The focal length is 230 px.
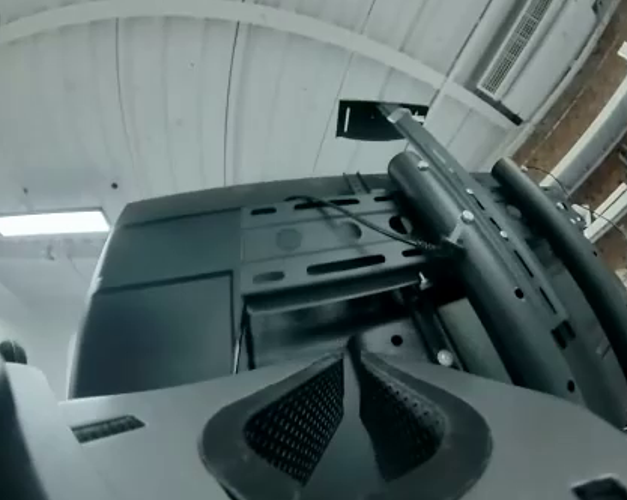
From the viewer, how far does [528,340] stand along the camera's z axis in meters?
0.12

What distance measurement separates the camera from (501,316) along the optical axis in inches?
5.69

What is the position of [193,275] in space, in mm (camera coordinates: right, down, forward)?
(-176, 38, 323)

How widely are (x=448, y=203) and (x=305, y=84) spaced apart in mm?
1564

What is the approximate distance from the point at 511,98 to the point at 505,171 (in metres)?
1.84

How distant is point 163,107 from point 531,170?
10.035ft

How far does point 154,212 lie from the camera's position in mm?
432

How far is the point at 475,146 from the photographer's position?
1903 millimetres

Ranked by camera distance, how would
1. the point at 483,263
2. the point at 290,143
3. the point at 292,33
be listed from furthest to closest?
the point at 290,143 > the point at 292,33 > the point at 483,263

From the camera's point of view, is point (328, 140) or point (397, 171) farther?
point (328, 140)

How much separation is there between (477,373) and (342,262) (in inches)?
7.54

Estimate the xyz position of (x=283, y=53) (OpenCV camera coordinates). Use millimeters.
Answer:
(-236, -1207, 1146)

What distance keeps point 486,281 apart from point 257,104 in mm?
1696

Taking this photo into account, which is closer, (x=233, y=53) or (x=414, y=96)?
(x=233, y=53)

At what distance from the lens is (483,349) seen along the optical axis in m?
0.20

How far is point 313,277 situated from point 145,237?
1.135ft

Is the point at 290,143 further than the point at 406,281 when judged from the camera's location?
Yes

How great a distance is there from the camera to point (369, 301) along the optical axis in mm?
288

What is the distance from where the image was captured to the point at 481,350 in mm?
201

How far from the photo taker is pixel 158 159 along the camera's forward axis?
1554 millimetres

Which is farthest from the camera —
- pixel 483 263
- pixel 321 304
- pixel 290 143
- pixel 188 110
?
pixel 290 143

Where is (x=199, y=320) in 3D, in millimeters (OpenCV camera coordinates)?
(-148, 90, 281)

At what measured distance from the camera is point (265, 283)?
21.5 centimetres
